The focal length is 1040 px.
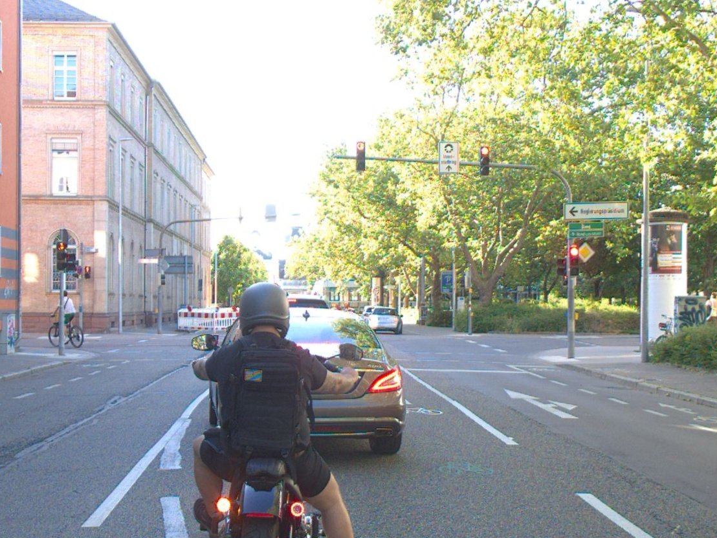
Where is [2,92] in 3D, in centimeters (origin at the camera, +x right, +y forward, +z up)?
(-1005, 2935, 476)

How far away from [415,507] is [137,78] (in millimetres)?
51814

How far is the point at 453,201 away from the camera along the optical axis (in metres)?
59.6

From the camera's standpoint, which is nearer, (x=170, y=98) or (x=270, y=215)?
(x=270, y=215)

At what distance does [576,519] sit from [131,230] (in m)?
49.4

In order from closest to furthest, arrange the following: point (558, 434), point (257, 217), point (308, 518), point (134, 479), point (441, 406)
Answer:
point (308, 518) → point (134, 479) → point (558, 434) → point (441, 406) → point (257, 217)

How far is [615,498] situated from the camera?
27.9ft

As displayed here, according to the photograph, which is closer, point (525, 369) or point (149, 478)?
point (149, 478)

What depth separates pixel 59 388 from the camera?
19.1 m

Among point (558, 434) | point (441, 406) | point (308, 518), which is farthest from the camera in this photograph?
point (441, 406)

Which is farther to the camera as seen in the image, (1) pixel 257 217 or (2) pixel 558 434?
(1) pixel 257 217

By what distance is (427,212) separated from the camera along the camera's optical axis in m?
58.9

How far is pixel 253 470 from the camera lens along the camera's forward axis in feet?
16.1

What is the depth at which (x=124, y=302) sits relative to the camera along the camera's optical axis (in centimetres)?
5270

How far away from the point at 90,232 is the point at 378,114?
3148cm

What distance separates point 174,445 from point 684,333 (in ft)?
54.8

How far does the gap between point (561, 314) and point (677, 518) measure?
149 feet

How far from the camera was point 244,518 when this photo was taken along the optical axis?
458cm

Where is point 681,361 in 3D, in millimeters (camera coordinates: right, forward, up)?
(7617, 24912, -2081)

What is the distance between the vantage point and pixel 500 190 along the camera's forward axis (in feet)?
195

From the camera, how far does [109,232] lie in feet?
158

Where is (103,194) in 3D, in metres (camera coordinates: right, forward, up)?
(-11.76, 47.81, 3.28)

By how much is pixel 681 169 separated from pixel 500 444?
49693mm
